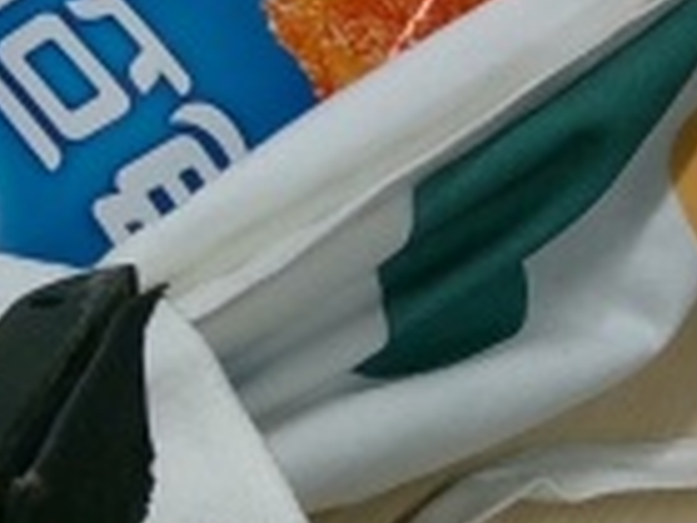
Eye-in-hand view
The camera depth at the point at (47, 221) is 21.0cm.
In this image, the depth of the point at (296, 67) is roughly 23.2cm.
Measured from the camera, the closer of the point at (346, 127) and the point at (654, 256) is the point at (346, 127).
The distance from the camera to the point at (286, 266) comes out to 18.3cm.
